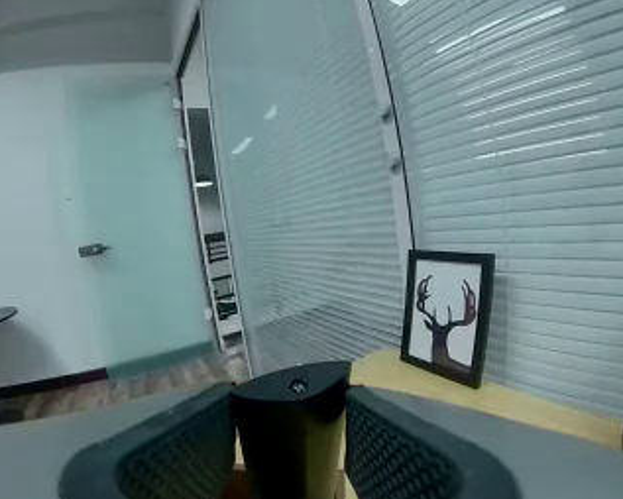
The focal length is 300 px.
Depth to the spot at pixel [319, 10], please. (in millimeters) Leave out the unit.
612
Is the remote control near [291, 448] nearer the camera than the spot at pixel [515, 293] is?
yes
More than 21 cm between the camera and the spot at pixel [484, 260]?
yes
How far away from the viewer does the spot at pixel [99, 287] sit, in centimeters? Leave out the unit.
194.8
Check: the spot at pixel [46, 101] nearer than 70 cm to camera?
no
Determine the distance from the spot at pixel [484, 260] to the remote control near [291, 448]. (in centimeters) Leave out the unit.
43.4
